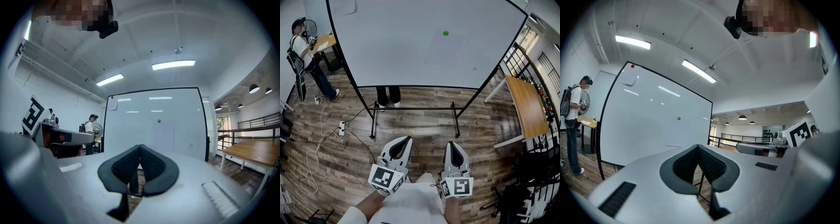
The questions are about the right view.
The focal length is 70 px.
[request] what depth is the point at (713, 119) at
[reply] approx. 16.2 ft
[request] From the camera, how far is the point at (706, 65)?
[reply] approx. 7.4 ft
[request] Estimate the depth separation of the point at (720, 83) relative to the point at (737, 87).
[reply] approx. 1.4 ft
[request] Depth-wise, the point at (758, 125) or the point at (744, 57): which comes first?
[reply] the point at (744, 57)
